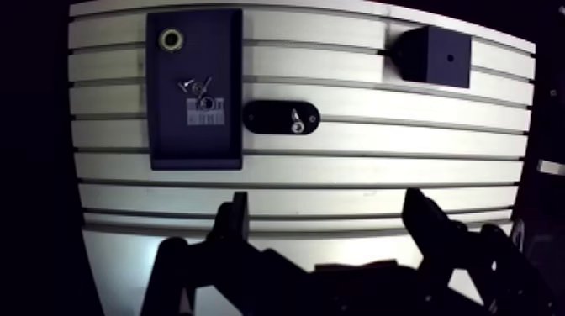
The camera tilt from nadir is 16°.
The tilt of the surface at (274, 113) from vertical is 73°.
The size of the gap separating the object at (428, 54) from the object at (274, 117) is 13.0 cm.
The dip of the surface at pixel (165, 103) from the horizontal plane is 3°.
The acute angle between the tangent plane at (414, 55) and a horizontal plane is 84°.
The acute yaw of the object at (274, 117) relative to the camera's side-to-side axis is 1°.
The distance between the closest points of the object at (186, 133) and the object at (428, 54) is 20.9 cm.
